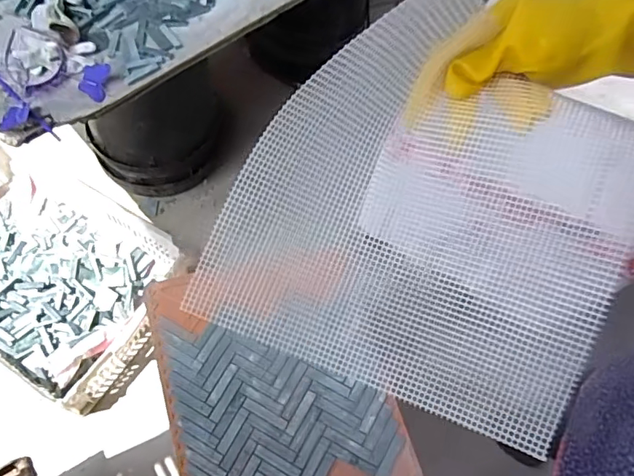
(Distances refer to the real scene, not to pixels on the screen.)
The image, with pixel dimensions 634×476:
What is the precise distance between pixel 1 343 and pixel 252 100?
0.828 metres

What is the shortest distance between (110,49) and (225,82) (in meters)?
0.479

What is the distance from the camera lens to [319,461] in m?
0.655

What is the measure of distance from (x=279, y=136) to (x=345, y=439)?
0.444 meters

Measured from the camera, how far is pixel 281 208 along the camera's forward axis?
1.340 ft

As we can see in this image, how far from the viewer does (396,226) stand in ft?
1.402

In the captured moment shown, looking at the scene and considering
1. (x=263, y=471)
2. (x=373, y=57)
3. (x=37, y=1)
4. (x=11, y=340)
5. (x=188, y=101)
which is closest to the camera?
(x=373, y=57)

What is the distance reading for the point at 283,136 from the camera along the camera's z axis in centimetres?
38.7

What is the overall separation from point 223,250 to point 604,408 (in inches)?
19.03

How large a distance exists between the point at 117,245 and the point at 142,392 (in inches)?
13.51

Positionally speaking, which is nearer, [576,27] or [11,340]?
[576,27]

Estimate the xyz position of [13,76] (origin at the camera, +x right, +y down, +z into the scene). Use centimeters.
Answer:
(-49.6, -26.4, 81.7)

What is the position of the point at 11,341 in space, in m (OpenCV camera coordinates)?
(-0.631, 0.212, 0.988)

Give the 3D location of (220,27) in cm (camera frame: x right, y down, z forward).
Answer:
(-17.2, -36.2, 92.5)

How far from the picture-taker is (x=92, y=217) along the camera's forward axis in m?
1.212

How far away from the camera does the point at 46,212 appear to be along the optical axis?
1.196 meters

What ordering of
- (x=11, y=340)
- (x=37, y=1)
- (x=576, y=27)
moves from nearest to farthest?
(x=576, y=27)
(x=37, y=1)
(x=11, y=340)

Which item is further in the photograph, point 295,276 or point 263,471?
point 263,471

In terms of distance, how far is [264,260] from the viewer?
1.345ft

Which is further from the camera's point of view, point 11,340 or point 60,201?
point 60,201

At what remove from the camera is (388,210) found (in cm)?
42.5

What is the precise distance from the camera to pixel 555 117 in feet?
1.379

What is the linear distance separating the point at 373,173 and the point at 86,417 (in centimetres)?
95.0
